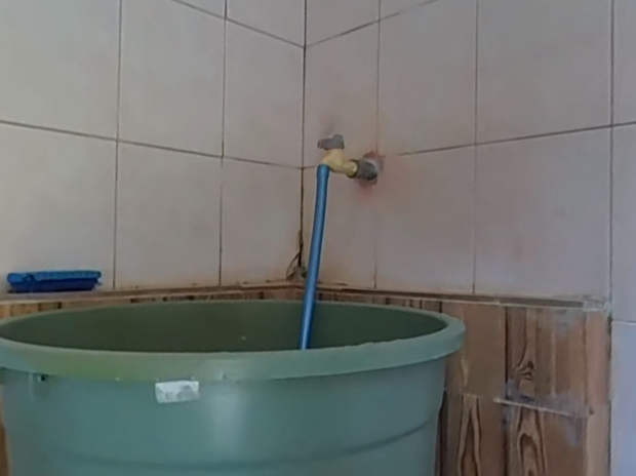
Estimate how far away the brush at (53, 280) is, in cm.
76.3
